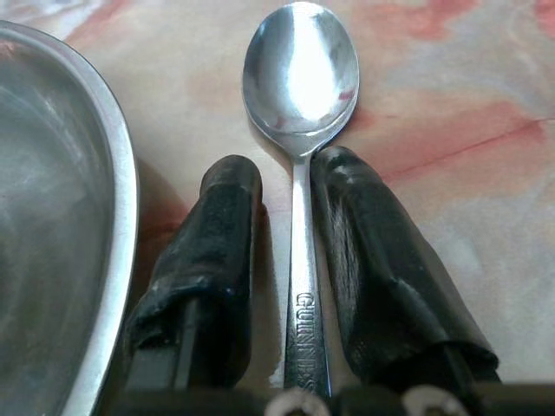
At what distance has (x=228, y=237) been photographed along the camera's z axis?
0.205ft

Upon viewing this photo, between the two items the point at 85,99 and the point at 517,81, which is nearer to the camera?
the point at 85,99

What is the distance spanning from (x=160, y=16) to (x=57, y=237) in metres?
0.12

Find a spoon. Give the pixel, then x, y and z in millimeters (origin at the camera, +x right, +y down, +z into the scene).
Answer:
(301, 78), at (10, -46, 129)

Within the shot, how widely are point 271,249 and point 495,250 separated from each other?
5.9cm

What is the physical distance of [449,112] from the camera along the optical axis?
116mm

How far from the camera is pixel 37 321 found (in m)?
0.09

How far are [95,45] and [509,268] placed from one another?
181 mm

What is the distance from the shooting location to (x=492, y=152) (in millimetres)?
106

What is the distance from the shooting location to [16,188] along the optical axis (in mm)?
110

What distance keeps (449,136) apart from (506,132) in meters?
0.02

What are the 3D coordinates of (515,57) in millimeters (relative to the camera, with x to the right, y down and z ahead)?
(87, -53, 125)

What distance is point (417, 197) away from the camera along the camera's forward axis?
10.1cm

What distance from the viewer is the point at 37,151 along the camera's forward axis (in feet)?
0.37

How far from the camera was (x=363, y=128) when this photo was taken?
11.5cm

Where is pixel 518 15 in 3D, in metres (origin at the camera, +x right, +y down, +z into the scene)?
(0.097, -0.075, 0.138)

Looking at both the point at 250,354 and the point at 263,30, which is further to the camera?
the point at 263,30

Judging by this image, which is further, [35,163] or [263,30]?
[263,30]
